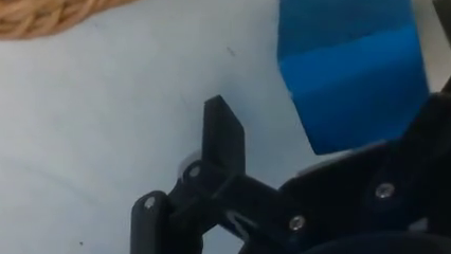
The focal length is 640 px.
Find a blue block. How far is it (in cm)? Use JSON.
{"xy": [349, 49], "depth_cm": 21.3}
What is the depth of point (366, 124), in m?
0.232
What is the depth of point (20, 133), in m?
0.323
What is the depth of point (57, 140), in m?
0.325
